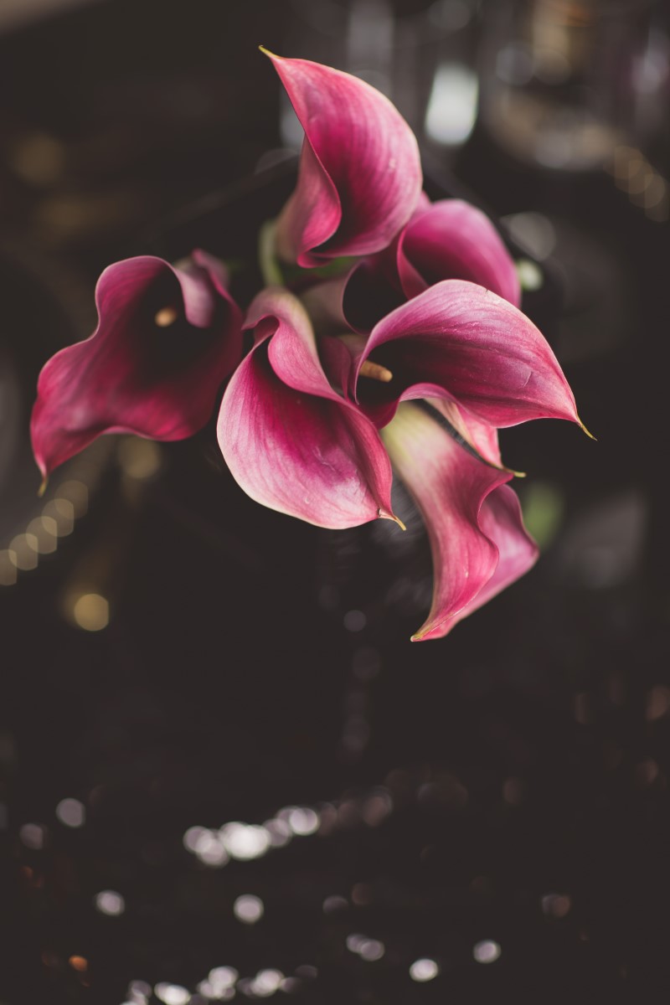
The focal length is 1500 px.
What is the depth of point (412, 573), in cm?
55.5
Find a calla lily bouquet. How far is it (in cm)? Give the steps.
Pixel: (337, 353)
Edges: (111, 265), (578, 422)
Apparent size = sqrt((578 - 111)^2 + (422 - 265)^2) = 493 px
Actual size ≈ 14.9 cm
Depth = focal length * actual size / apparent size = 1500 * 14.9 / 493 = 45.3 cm
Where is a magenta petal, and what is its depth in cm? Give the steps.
Pixel: (298, 428)
Edges: (250, 307), (344, 527)
Apparent size = sqrt((344 - 250)^2 + (527 - 307)^2) = 239 px
Actual size ≈ 6.9 cm
Depth = focal length * actual size / apparent size = 1500 * 6.9 / 239 = 43.3 cm
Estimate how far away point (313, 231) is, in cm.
45.3
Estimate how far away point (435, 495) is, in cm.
46.5
